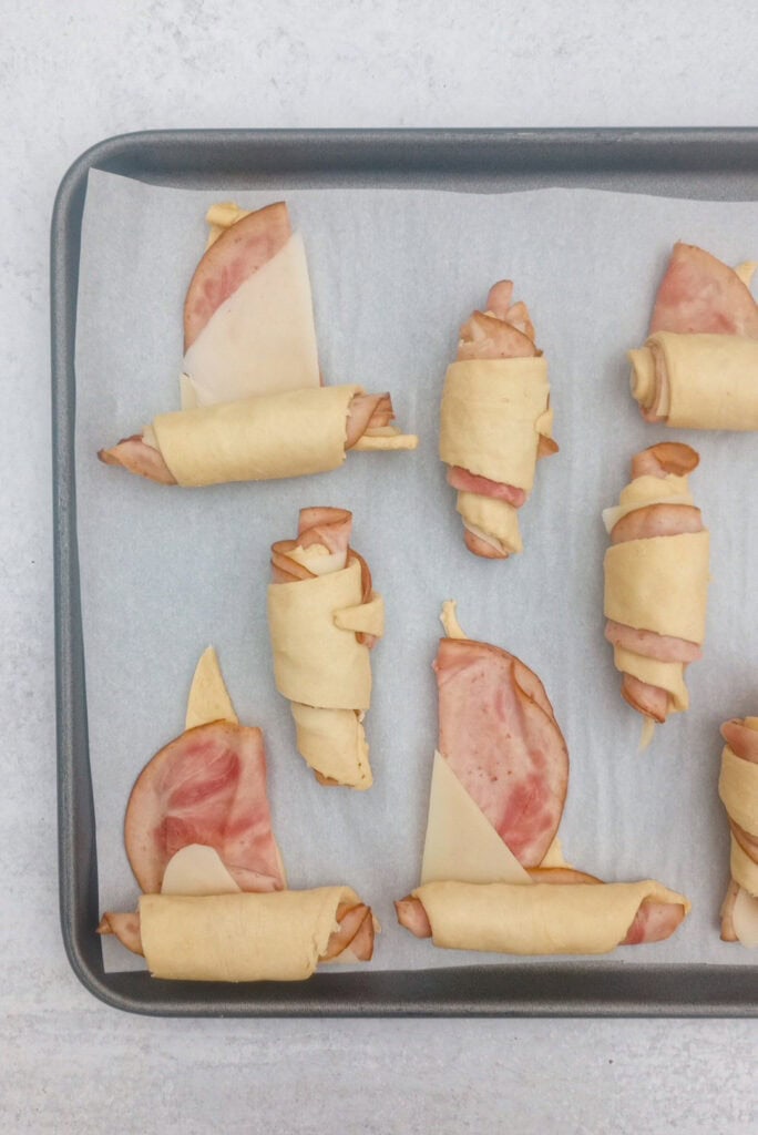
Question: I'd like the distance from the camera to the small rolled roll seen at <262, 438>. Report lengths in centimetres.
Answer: 46.0 centimetres

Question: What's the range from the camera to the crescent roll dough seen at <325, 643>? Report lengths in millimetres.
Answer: 456 millimetres

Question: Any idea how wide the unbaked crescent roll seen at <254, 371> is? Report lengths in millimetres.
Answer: 102 millimetres

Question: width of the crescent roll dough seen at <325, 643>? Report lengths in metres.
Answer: 0.040 metres

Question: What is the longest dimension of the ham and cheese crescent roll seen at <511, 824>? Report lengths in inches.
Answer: 5.3 inches

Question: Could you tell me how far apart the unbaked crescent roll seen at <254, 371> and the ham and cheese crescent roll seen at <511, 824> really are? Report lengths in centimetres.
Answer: 19.7 centimetres

